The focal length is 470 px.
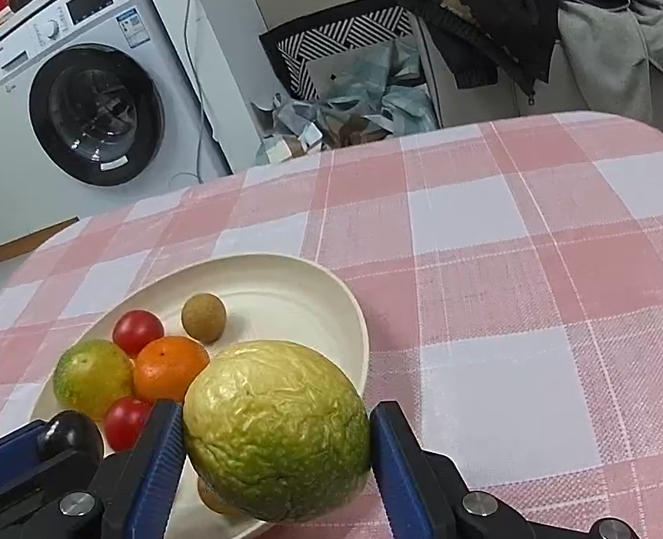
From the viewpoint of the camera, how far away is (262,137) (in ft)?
4.474

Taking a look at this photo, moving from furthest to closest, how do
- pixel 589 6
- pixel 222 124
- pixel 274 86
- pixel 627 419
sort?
pixel 274 86 → pixel 222 124 → pixel 589 6 → pixel 627 419

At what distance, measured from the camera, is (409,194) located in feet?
1.121

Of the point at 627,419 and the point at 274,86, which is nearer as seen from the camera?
the point at 627,419

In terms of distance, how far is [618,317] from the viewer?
0.200 meters

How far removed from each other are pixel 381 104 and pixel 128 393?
145.0cm

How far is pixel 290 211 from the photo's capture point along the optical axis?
0.372 meters

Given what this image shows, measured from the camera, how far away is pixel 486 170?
1.108 feet

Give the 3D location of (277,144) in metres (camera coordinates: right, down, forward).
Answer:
(-0.151, -0.360, 1.324)

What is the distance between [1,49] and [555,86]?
1570 millimetres

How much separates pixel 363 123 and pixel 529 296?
1274mm

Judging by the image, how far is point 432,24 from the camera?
833mm

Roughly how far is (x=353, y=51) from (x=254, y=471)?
173.7 centimetres

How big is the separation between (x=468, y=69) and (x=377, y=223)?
70.4 cm

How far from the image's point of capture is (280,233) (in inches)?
13.80

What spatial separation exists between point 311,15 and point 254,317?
1.581 m

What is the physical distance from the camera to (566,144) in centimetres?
33.7

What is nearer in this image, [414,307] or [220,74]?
[414,307]

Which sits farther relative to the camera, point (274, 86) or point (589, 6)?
point (274, 86)

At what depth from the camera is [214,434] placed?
101mm

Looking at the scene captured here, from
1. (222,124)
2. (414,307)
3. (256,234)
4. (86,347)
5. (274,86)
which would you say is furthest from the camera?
(274,86)

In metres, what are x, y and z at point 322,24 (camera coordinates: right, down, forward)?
(-0.011, -0.892, 1.553)

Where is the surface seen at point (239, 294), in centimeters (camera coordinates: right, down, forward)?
(-5.6, 1.5, 28.6)
